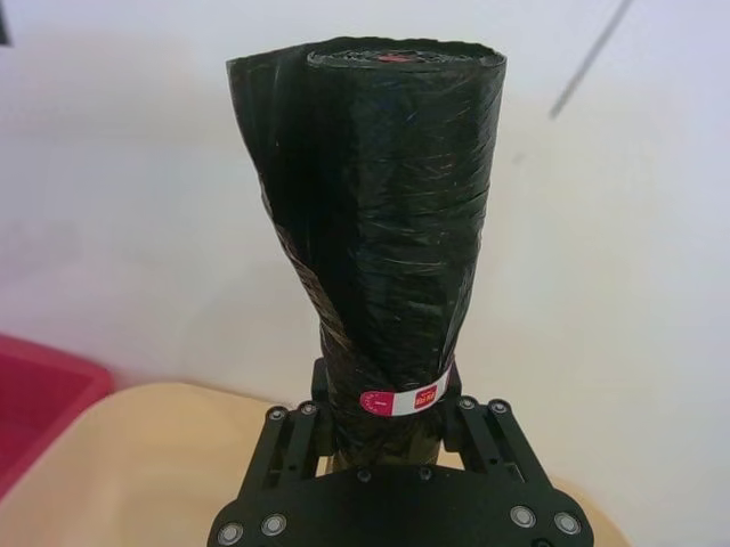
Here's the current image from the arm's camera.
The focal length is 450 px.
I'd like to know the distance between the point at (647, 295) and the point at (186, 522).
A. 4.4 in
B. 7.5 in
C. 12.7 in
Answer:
C
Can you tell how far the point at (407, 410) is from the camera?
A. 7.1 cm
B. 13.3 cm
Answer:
B
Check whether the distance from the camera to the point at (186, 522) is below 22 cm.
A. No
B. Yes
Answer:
A
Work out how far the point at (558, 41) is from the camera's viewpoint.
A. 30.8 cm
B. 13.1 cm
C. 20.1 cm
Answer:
C
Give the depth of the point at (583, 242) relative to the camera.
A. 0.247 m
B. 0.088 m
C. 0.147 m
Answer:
A
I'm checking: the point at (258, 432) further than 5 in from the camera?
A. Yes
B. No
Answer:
A
